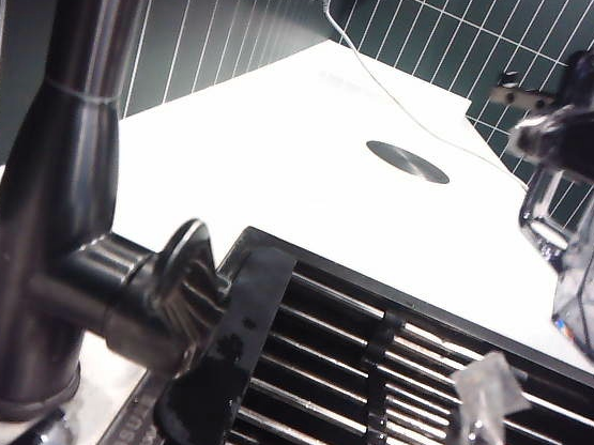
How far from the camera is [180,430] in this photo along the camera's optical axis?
8.73 inches

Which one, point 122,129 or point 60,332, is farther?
point 122,129

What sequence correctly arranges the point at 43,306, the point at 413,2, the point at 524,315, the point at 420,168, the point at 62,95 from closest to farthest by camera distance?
the point at 62,95 < the point at 43,306 < the point at 524,315 < the point at 420,168 < the point at 413,2

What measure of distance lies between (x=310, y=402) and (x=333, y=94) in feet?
3.118

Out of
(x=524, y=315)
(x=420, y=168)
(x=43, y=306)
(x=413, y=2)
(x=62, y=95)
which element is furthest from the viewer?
(x=413, y=2)

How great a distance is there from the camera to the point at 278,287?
1.176ft

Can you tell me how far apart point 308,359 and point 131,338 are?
25.7 cm

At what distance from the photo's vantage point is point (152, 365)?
17.4 centimetres

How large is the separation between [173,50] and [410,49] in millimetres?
1545

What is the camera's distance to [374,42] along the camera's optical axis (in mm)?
1819

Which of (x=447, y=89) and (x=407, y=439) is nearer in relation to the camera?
(x=407, y=439)

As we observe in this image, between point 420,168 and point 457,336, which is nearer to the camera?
point 457,336

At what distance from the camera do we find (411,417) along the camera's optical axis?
0.395 metres

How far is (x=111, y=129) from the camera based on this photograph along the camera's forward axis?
0.172 metres

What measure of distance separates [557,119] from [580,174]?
0.027 metres

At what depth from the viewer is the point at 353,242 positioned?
50.0 centimetres

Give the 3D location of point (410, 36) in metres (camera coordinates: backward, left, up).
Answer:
(-1.794, -0.414, 0.677)

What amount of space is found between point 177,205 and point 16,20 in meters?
0.207

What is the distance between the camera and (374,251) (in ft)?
1.630

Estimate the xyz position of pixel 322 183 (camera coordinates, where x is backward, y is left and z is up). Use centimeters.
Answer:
(-61.8, -3.3, 5.0)

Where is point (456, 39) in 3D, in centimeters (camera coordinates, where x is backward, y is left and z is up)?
(-177.2, -57.5, 66.1)

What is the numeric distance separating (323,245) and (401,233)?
0.460 ft

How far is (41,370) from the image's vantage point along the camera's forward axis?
19.8 cm
